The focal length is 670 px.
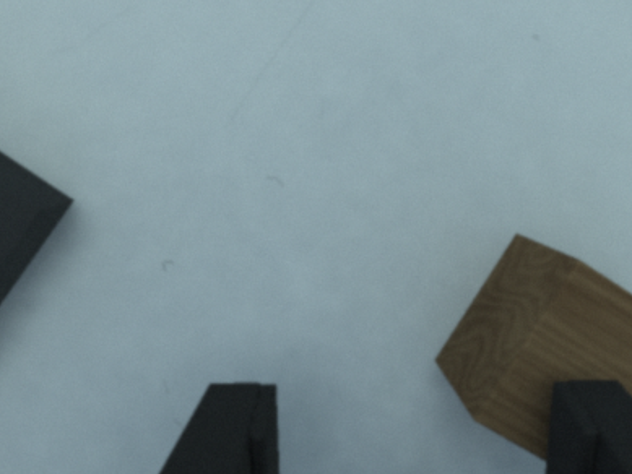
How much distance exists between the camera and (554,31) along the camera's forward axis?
0.130 metres

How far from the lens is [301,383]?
13.9 cm

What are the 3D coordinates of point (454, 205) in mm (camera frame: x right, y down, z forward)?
(28, -6, 135)

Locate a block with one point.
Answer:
(564, 338)

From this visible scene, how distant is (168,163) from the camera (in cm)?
13.1

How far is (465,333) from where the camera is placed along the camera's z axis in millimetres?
131

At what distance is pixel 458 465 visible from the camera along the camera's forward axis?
0.143 meters

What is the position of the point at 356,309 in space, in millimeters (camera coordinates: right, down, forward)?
(8, 15, 137)

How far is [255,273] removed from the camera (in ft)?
0.443

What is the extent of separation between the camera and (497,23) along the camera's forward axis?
0.425 feet

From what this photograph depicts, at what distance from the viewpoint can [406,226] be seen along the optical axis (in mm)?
135
